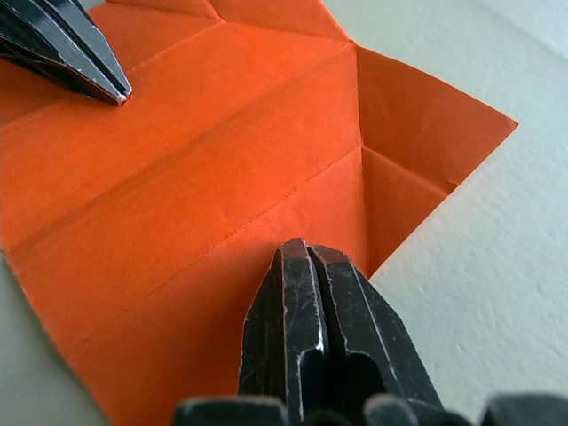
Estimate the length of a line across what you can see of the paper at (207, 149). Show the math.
True span ≈ 14.4 cm
Edge pixels: (30, 302), (343, 33)
Apparent span = √((343 - 30)² + (302 - 33)²) = 413 px
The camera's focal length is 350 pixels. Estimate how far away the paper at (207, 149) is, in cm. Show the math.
Distance = focal length · true span / apparent span = 350 · 14.4 / 413 = 12.2 cm
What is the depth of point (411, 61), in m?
0.142
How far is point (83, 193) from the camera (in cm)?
10.7
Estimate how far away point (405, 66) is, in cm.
13.9
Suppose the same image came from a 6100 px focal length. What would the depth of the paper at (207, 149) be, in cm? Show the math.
Distance = focal length · true span / apparent span = 6100 · 14.4 / 413 = 212.7 cm
